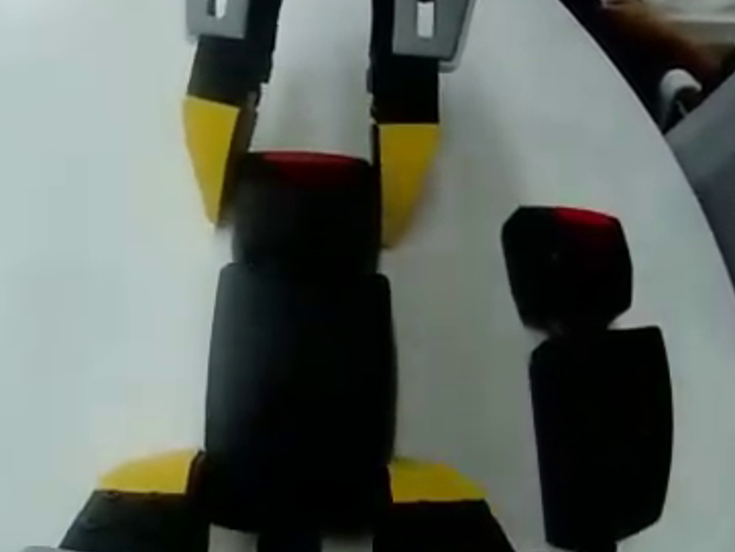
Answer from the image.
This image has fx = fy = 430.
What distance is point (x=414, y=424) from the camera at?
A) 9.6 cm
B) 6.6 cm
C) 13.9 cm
C)
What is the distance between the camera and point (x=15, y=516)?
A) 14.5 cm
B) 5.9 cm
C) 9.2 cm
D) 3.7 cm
C)
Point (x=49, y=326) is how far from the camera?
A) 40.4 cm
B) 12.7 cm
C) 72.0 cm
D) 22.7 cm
B)
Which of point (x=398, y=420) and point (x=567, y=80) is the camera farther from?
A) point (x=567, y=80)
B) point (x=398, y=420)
A)
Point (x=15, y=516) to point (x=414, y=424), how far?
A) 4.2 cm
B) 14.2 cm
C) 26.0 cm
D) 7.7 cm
B)
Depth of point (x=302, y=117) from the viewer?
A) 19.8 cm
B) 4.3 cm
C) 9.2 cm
A)
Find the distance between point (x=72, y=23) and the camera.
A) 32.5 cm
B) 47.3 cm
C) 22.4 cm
C)
